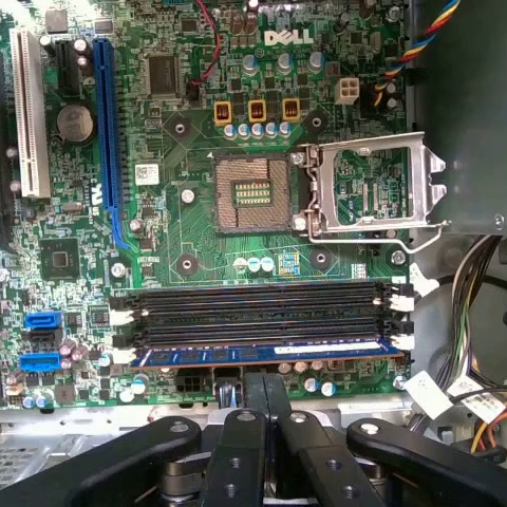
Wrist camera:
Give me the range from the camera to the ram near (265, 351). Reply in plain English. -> The range from the camera to the ram near (265, 351) is 21.8 centimeters.
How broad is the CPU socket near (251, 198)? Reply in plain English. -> The CPU socket near (251, 198) is approximately 4.1 centimeters in width.
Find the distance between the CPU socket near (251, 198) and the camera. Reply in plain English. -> From the lens, the CPU socket near (251, 198) is about 23.2 centimeters away.
